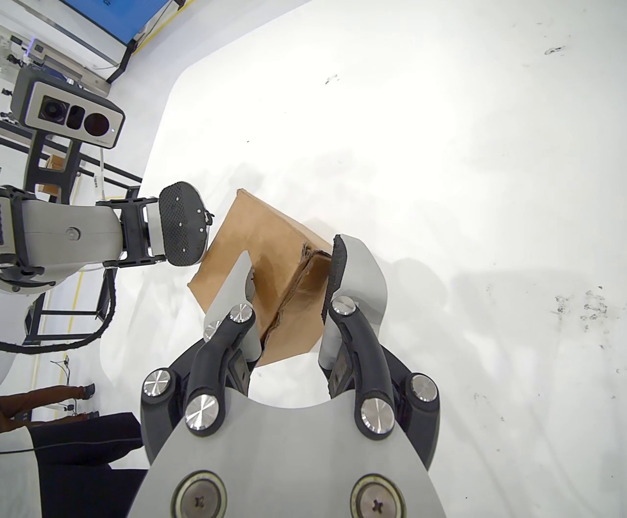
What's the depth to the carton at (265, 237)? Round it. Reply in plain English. In camera coordinates, the carton at (265, 237) has a depth of 13 cm.
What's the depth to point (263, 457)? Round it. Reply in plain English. In camera coordinates, point (263, 457) has a depth of 5 cm.
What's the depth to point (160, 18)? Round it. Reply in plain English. In camera coordinates, point (160, 18) has a depth of 241 cm.
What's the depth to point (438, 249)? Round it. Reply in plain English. In camera coordinates, point (438, 249) has a depth of 15 cm.
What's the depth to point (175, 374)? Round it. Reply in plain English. In camera coordinates, point (175, 374) has a depth of 7 cm.
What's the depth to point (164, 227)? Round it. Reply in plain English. In camera coordinates, point (164, 227) has a depth of 16 cm.
